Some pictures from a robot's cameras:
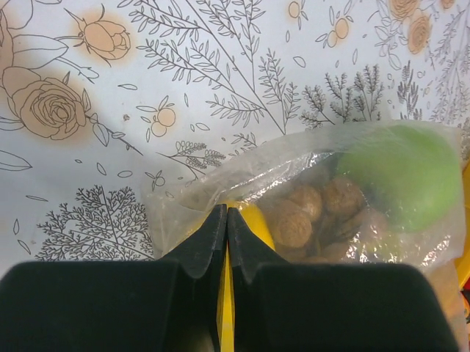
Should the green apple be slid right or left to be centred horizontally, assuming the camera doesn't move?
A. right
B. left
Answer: B.
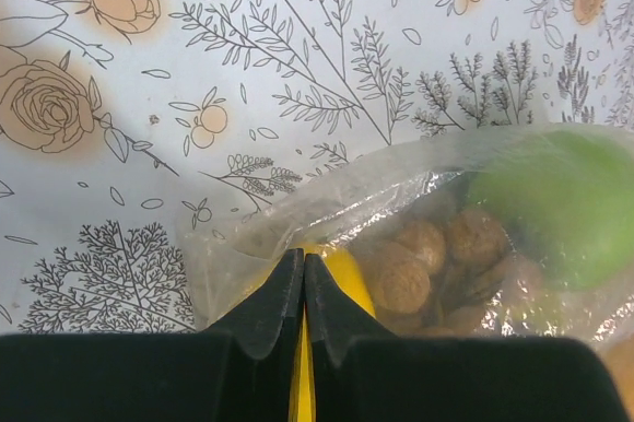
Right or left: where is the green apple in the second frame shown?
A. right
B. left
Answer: A.
